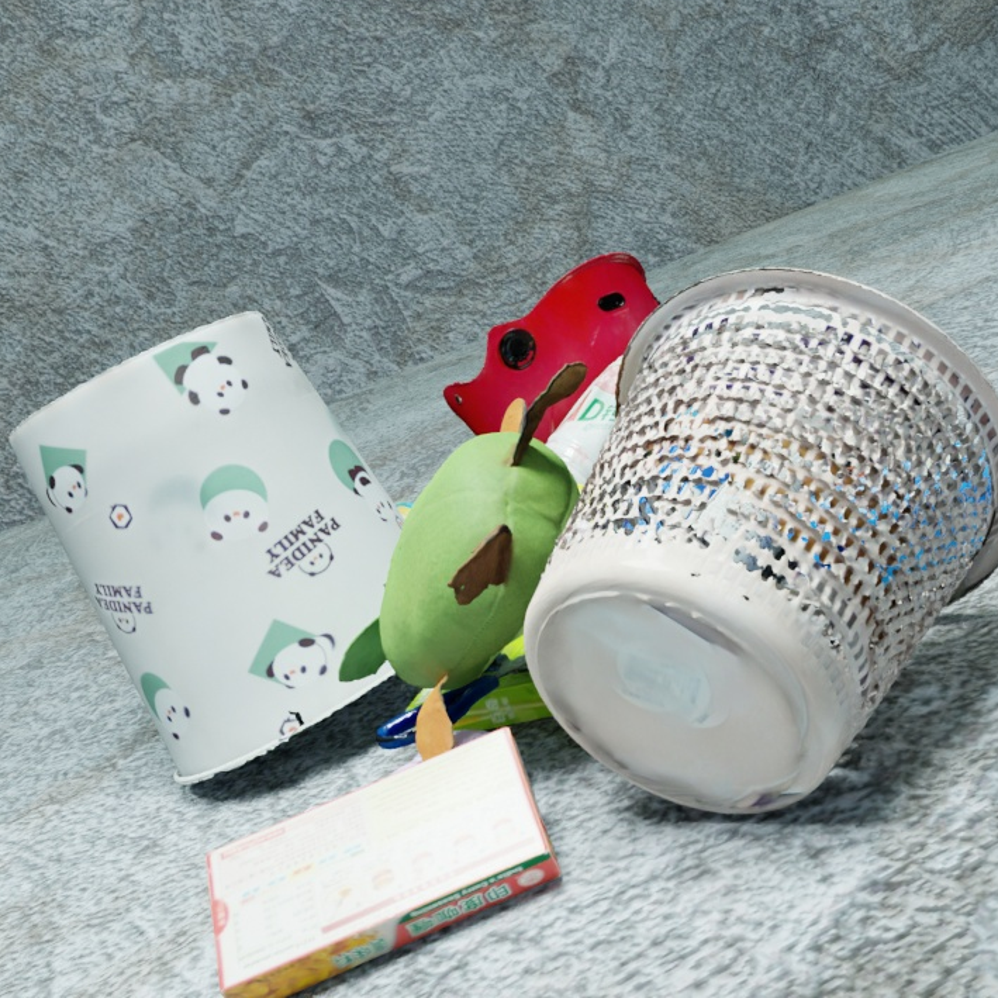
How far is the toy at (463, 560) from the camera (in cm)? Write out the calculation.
Edge pixels: (581, 362), (412, 741)
Real size ≈ 22.6 cm
Size in pixels = √((581 − 412)² + (741 − 362)²) = 415 px
Focal length ≈ 1290 px
Distance from the camera = focal length × real size ÷ size in pixels = 1290 × 22.6 ÷ 415 = 70.3 cm
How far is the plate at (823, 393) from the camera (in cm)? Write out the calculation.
Edge pixels: (706, 385), (920, 397)
Real size ≈ 17.4 cm
Size in pixels = √((920 − 706)² + (397 − 385)²) = 214 px
Distance from the camera = focal length × real size ÷ size in pixels = 1290 × 17.4 ÷ 214 = 104.9 cm
